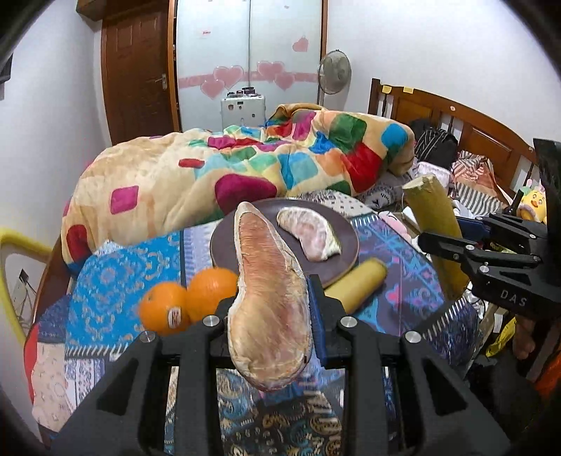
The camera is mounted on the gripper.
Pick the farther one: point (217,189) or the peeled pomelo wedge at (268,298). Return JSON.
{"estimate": "point (217,189)"}
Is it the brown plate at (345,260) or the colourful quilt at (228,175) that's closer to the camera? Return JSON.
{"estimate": "brown plate"}
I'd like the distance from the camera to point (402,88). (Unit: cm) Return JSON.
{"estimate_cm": 110.4}
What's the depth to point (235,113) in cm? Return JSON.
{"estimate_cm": 152.3}
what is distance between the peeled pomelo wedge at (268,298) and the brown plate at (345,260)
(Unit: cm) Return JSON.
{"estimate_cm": 18.5}
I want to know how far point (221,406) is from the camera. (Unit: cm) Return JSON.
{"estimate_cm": 12.9}
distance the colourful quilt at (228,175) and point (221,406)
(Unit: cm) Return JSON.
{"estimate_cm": 45.2}
